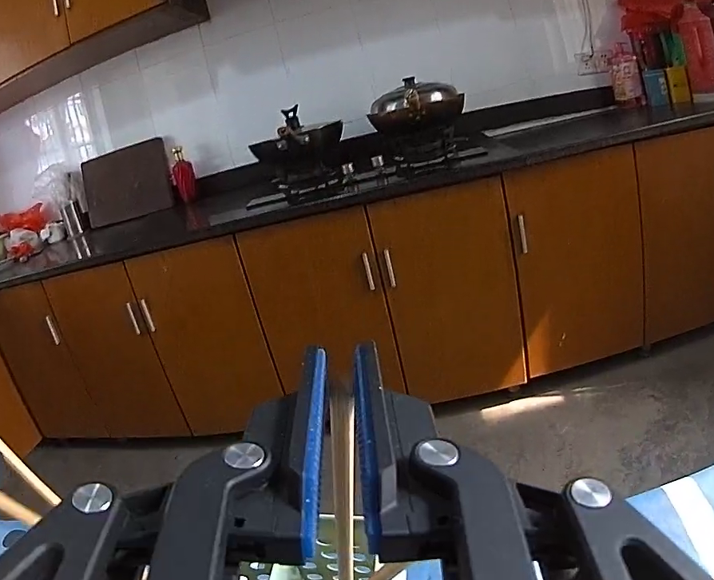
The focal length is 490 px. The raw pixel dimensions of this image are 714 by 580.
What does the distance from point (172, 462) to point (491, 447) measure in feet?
3.480

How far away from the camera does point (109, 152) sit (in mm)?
1847

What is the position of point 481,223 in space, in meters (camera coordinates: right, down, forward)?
(0.336, -0.176, 1.297)

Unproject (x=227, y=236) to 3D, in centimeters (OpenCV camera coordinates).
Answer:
(-36.4, -14.6, 134.7)

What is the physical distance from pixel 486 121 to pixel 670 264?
84.7 cm

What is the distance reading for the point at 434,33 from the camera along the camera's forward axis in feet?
5.320

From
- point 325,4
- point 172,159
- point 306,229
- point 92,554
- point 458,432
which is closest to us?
point 92,554

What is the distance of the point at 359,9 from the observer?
5.263 ft

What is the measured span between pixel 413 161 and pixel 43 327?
139.0cm

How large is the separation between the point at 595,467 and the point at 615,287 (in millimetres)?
543

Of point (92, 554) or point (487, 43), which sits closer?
point (92, 554)

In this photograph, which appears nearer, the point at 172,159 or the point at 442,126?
the point at 442,126

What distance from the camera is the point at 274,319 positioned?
1.430 meters

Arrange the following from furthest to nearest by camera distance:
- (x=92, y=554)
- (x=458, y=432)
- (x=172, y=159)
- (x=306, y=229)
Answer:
(x=172, y=159)
(x=458, y=432)
(x=306, y=229)
(x=92, y=554)

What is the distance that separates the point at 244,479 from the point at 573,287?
4.716ft

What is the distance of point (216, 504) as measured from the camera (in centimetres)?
6.7

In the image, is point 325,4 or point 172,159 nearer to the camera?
point 325,4

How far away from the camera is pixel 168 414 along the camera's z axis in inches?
62.81

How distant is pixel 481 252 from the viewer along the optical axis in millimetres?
1328

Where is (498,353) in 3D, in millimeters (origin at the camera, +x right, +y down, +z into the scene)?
(427, 197, 1445)

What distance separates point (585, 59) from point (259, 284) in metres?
1.467

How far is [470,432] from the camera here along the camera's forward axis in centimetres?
141.8

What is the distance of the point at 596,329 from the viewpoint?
1405 millimetres
